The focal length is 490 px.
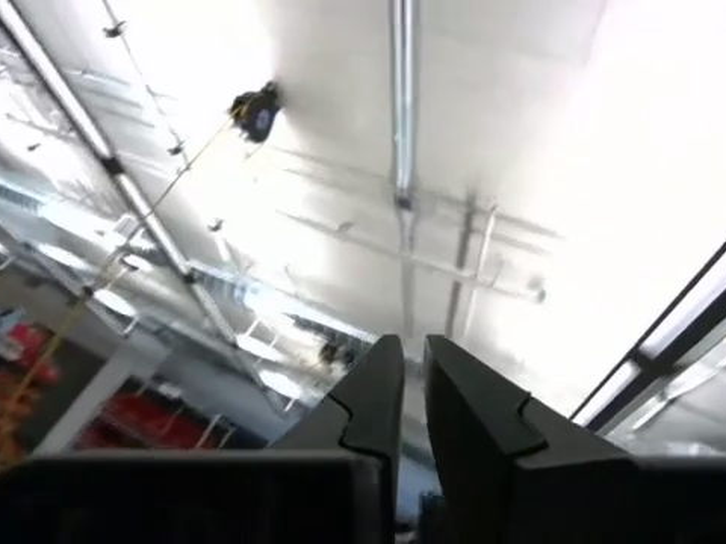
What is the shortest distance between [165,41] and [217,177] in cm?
98.8

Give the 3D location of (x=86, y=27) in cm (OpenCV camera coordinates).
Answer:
(-157.5, -139.3, 282.1)

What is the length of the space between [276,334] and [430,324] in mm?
1826

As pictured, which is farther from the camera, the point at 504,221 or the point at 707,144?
the point at 504,221

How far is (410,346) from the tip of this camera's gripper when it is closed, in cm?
409.2

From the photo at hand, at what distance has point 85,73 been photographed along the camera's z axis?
3.179 metres

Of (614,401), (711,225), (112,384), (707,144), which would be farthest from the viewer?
(112,384)

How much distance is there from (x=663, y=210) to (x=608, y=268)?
477mm

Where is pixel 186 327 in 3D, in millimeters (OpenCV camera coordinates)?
(-1929, 606, 5398)

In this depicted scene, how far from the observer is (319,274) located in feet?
12.922

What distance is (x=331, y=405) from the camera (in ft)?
0.232

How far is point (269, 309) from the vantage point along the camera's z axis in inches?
178.18

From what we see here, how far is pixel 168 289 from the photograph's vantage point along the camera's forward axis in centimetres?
492.1

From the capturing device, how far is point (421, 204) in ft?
9.133

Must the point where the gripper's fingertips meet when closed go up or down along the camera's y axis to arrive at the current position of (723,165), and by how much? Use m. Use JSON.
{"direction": "up", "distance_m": 0.411}

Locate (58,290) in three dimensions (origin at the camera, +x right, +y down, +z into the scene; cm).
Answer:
(-319.0, 19.9, 516.7)

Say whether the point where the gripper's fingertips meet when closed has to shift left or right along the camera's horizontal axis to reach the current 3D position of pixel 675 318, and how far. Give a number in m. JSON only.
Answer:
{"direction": "right", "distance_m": 1.158}

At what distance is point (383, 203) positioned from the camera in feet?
9.710

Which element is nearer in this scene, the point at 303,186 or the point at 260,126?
the point at 260,126

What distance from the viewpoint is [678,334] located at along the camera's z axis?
178.7 centimetres

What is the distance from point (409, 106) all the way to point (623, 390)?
5.448ft

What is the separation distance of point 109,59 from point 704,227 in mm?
3291

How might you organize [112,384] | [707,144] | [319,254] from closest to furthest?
1. [707,144]
2. [319,254]
3. [112,384]

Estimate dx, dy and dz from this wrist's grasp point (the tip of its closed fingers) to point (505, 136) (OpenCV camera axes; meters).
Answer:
(0.616, -0.616, 2.035)

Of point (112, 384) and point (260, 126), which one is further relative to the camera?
point (112, 384)

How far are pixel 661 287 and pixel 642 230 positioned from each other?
1.298 feet

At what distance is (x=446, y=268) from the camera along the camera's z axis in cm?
314.3
